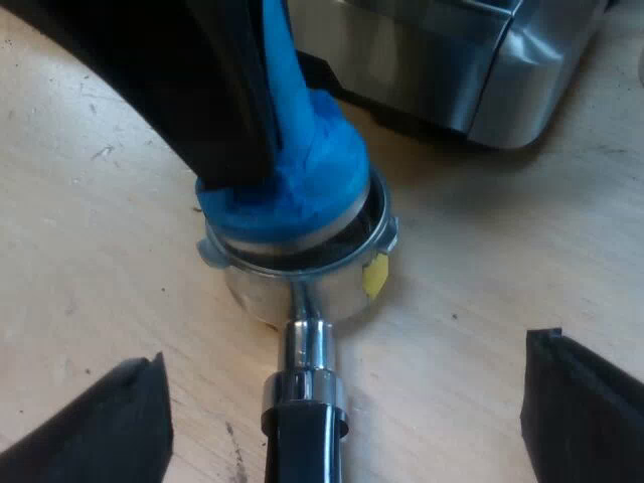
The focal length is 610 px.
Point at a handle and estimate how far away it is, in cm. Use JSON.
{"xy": [303, 430], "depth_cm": 17.2}
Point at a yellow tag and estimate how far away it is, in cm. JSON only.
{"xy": [376, 272], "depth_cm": 19.7}
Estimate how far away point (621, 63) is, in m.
0.29
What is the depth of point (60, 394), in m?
0.20
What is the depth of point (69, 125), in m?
0.28
